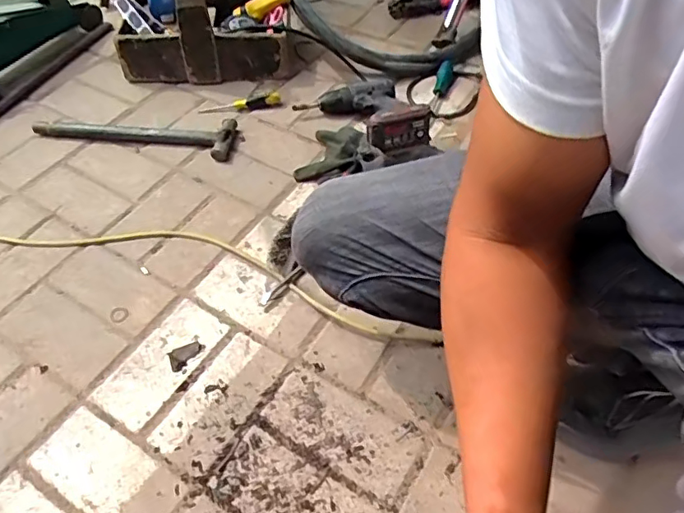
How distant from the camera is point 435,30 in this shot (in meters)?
1.141

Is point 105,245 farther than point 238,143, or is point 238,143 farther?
point 238,143

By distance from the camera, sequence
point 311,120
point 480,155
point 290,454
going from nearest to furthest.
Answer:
point 480,155 < point 290,454 < point 311,120

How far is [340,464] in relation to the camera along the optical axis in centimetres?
64.4

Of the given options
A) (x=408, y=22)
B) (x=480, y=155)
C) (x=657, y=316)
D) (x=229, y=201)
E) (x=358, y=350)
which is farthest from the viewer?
(x=408, y=22)

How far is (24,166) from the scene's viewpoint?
0.951 metres

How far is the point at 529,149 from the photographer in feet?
1.021

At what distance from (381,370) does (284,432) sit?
0.493 ft

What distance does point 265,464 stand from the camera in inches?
25.25

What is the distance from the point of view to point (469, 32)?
111.8 cm

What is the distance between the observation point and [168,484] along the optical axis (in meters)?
0.621

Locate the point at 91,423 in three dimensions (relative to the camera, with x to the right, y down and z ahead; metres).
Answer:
(-0.314, 0.210, 0.662)

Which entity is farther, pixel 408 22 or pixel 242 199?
pixel 408 22

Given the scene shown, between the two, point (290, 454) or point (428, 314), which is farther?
point (290, 454)

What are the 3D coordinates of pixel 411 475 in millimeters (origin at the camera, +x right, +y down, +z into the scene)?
(80, 255, 641)

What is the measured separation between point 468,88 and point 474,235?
80.8 cm

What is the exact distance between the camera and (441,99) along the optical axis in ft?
3.512

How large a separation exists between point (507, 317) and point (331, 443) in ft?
1.218

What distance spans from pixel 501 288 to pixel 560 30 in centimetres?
16.2

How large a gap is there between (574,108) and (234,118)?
2.736 ft

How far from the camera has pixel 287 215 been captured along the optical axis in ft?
2.873

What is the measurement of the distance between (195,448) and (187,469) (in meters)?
0.026

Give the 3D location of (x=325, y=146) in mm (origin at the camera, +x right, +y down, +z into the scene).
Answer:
(-31, -194, 959)
